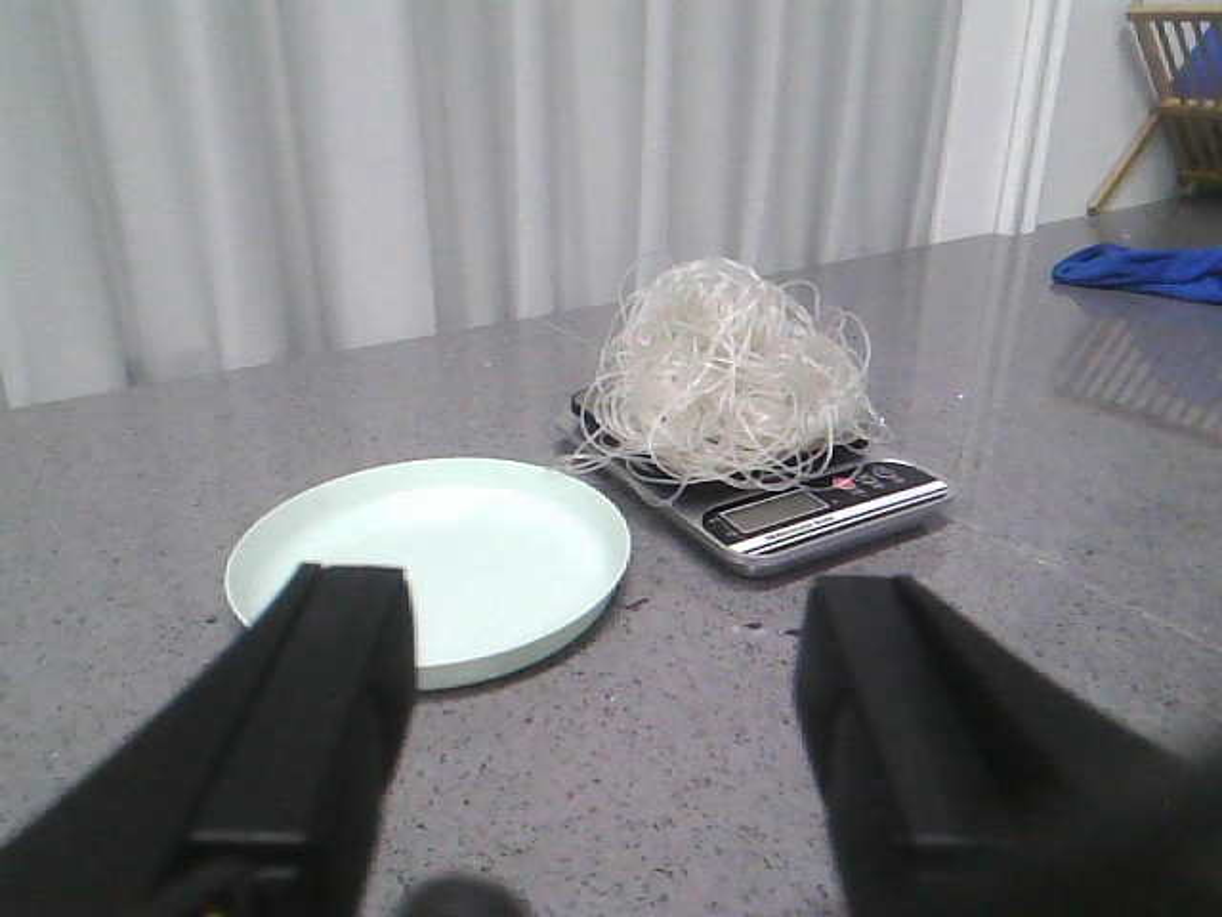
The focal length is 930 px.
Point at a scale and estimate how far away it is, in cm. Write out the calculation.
Position in the image: (760, 533)
Edge pixels: (671, 520), (947, 500)
Size in the image = √((947 - 671)² + (520 - 500)²) = 277 px
Real size ≈ 14.5 cm
Depth = focal length · real size / size in the image = 930 · 14.5 / 277 = 48.7 cm
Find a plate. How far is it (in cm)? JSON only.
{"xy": [510, 549], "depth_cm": 47.1}
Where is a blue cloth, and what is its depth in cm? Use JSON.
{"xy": [1165, 272], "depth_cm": 94.5}
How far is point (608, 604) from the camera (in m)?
0.426
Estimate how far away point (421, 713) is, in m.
0.362
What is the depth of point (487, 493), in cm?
51.9
